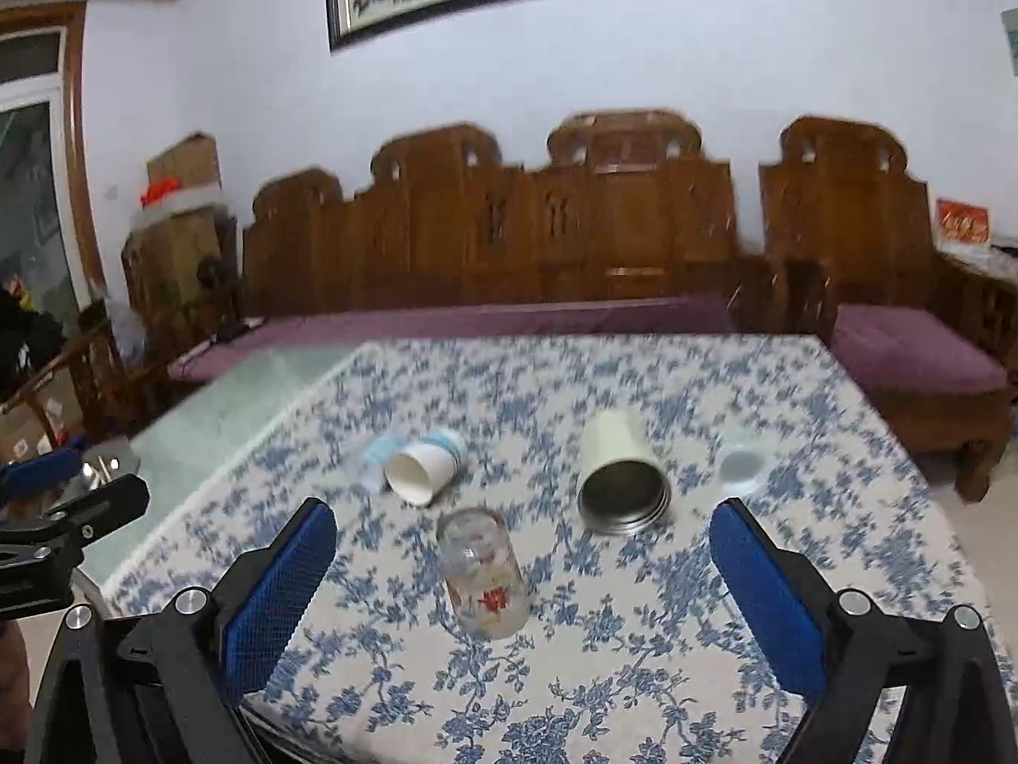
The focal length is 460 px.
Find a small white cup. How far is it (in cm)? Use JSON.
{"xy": [431, 460], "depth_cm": 49.9}
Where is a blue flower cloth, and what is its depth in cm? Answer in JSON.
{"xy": [635, 704], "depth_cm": 26.7}
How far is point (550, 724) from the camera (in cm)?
26.2
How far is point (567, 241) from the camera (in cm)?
151.4
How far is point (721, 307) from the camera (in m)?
1.323
